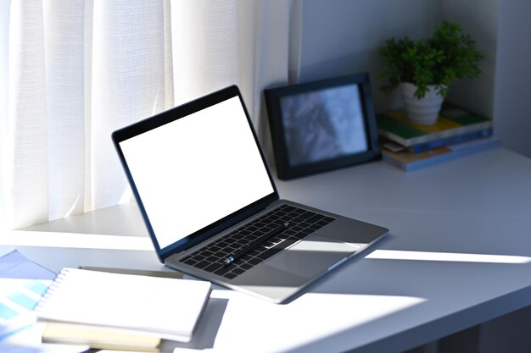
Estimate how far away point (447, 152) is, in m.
2.332
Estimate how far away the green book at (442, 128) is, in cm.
238.4
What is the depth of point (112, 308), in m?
1.762
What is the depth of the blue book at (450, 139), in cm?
236.5
